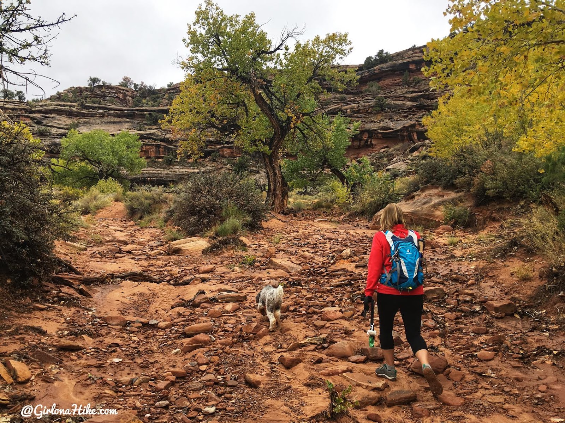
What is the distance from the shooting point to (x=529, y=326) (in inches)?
171

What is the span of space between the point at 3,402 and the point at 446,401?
361 cm

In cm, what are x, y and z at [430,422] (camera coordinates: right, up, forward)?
(122, -174, 275)

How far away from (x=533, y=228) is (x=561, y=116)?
2076 millimetres

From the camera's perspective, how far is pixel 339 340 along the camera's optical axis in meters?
4.20

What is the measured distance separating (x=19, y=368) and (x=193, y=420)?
5.30ft

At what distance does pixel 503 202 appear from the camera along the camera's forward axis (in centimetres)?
975

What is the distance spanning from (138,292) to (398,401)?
4.57m

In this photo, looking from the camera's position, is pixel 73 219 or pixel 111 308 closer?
pixel 111 308

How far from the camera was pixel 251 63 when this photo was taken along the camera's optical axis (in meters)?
14.2

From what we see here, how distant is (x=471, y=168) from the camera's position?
1170 cm

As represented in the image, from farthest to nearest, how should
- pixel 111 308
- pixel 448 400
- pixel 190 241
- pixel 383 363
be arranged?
pixel 190 241
pixel 111 308
pixel 383 363
pixel 448 400

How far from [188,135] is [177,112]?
1.28 m

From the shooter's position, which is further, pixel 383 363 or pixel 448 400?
pixel 383 363

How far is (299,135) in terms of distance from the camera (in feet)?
62.5

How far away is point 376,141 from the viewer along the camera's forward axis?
51938 millimetres

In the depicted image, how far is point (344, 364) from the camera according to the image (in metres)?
3.60

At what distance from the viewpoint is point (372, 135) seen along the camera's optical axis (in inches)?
2051

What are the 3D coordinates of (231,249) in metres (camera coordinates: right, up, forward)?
(-1.27, -0.95, 8.31)

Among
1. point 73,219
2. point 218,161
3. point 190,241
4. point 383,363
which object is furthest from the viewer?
point 218,161

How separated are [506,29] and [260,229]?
26.2 ft

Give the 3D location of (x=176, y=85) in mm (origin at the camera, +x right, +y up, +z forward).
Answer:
(-23994, 28466, 75312)

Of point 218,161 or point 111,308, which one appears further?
point 218,161
